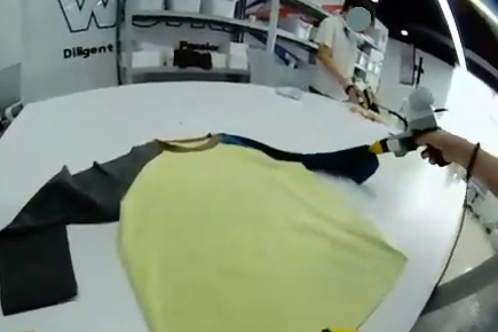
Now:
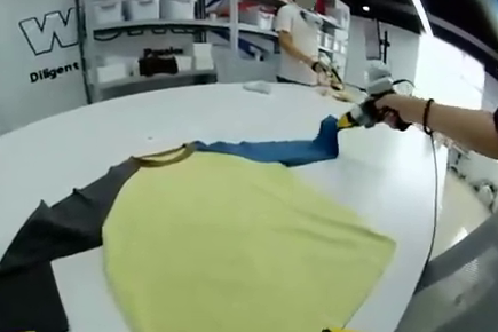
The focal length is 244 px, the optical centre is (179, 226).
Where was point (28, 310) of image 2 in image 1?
[36, 272]
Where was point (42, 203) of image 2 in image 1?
[65, 168]
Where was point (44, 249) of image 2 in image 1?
[60, 213]
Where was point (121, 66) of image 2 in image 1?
[156, 54]
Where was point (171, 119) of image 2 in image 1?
[201, 110]
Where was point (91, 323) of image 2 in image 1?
[98, 293]
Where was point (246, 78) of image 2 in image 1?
[279, 83]
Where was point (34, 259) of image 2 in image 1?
[49, 222]
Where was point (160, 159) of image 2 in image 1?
[185, 146]
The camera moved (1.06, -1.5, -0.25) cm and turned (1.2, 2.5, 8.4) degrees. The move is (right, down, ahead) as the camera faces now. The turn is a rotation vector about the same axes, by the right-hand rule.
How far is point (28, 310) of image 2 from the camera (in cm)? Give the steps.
In image 1: (36, 272)
Lens distortion: too large to triangulate
Estimated depth ≈ 22.0 cm
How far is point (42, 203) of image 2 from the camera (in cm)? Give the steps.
In image 1: (65, 168)
Lens distortion: too large to triangulate
Estimated depth ≈ 33.6 cm
